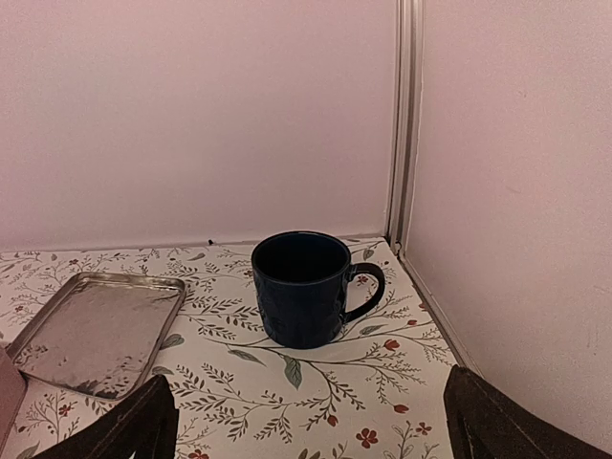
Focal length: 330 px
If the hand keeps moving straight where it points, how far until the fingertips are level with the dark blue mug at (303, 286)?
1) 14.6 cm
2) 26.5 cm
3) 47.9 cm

1)

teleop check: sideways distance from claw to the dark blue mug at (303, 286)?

0.3 cm left

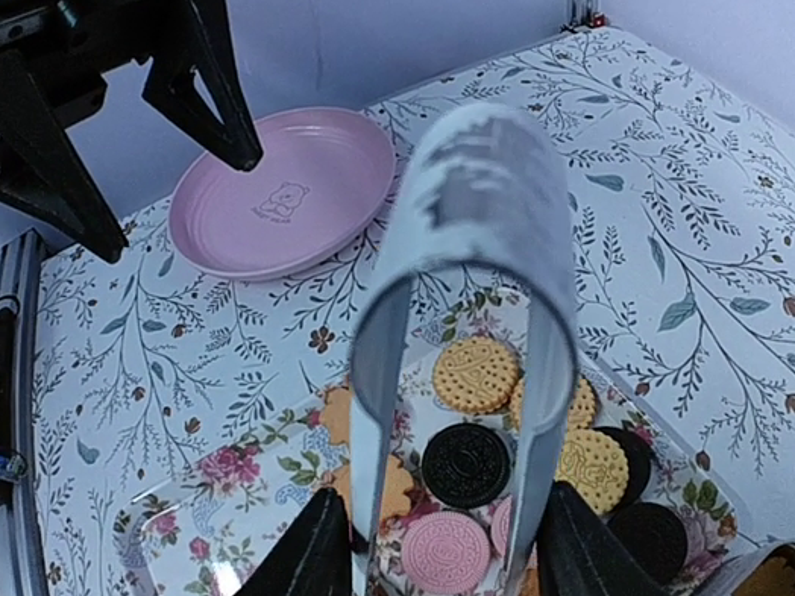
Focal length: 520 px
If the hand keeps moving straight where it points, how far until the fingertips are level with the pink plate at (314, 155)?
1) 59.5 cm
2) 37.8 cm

2)

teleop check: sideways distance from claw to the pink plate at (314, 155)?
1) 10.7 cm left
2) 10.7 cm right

1)

